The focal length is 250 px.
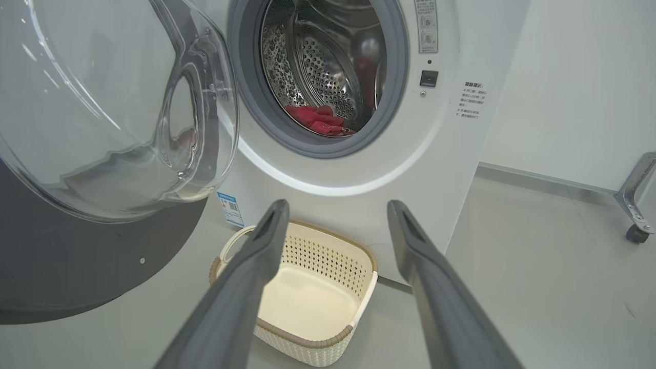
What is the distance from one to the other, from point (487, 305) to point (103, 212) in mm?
746

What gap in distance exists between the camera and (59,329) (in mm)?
530

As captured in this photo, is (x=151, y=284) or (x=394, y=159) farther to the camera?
(x=151, y=284)

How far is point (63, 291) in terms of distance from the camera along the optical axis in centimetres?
23.6

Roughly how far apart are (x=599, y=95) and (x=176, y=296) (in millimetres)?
1363

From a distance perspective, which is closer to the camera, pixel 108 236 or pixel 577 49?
pixel 108 236

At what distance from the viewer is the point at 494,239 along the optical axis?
0.784 metres

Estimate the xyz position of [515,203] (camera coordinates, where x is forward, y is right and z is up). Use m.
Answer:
(0.942, 0.721, 0.003)

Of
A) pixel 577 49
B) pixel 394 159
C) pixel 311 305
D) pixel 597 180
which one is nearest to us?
pixel 394 159

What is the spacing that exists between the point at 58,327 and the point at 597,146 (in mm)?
1628

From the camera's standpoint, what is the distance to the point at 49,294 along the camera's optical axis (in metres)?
0.224

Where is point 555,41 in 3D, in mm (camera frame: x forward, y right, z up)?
(723, 696, 495)

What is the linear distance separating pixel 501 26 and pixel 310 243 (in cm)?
52.0

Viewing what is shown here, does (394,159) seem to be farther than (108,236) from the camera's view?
Yes

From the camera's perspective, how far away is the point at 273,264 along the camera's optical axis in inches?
3.59

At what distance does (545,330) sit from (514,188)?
671 millimetres

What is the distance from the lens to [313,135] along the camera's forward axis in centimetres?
56.4

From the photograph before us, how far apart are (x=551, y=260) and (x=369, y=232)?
590 millimetres

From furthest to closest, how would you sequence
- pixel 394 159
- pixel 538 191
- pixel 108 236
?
pixel 538 191 → pixel 394 159 → pixel 108 236

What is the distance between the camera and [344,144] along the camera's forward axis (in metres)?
0.480

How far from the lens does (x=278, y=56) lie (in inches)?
29.69

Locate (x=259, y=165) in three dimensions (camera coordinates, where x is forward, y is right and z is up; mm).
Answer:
(581, -157, 89)

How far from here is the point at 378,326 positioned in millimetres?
558
